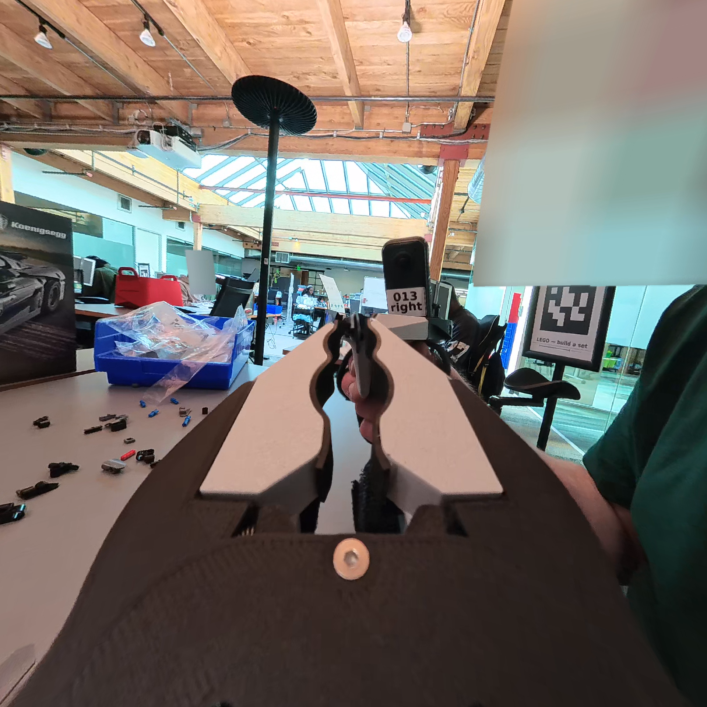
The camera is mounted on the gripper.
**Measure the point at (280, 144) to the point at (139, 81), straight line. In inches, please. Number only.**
63.8

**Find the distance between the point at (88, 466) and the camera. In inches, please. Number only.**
11.1

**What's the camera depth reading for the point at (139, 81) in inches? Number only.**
134.4

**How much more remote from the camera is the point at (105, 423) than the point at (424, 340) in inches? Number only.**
5.7

